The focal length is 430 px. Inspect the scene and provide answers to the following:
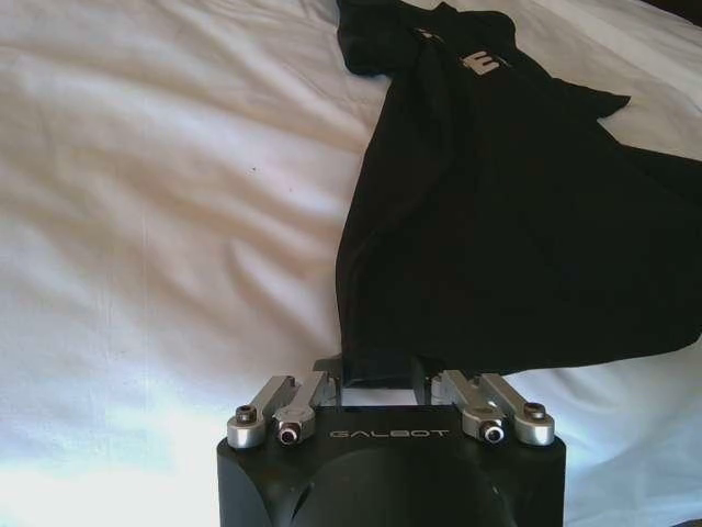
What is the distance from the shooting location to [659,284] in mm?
323

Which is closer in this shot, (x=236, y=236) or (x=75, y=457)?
(x=75, y=457)

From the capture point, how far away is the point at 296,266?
23.3 cm

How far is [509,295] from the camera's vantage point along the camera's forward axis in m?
0.268

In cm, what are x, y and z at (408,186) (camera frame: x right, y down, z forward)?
(3.8, -5.6, 28.7)

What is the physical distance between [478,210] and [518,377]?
11.5 centimetres

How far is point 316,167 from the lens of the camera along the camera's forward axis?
292mm

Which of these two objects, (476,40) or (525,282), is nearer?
(525,282)

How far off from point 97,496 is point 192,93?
268mm

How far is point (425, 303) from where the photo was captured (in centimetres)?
24.4

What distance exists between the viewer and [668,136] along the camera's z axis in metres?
0.604

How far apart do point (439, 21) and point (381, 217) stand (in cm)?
54.8

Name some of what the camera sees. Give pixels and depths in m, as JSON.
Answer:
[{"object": "clothes", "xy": [494, 220], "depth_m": 0.302}]

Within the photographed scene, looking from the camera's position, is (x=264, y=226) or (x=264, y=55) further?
(x=264, y=55)

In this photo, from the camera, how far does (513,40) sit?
69.8 centimetres

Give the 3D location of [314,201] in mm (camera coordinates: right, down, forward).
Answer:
(-24, -43, 274)

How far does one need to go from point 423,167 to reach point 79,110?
22.5 cm

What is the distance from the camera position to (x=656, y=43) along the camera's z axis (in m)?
0.955
